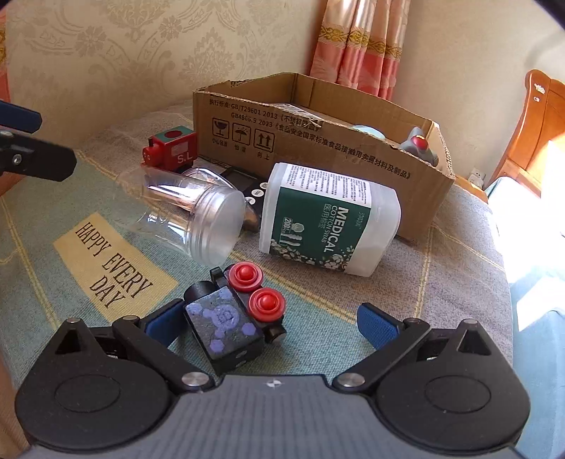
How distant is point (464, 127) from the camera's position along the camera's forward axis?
1.00 m

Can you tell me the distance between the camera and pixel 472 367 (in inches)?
1.98

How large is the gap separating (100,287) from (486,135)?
1.59 m

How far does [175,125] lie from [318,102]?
243mm

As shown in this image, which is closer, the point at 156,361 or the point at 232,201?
the point at 156,361

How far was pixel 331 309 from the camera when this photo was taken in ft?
0.55

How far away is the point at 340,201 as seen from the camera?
0.15 metres

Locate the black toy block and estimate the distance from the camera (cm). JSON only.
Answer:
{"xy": [226, 327], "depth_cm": 11.1}

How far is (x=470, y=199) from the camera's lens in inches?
12.67

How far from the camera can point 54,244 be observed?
169mm

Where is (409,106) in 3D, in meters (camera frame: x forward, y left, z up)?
(1.106, -0.712, 0.708)

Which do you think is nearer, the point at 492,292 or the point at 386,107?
the point at 492,292

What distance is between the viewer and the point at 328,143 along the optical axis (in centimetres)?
20.0

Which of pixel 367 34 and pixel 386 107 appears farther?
pixel 367 34

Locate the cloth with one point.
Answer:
(353, 318)

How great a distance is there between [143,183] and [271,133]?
11.7cm

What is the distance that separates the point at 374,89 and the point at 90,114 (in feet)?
3.21

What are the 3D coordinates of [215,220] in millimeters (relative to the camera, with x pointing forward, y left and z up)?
(152, 34, 13)

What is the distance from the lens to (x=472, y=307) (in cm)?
17.9
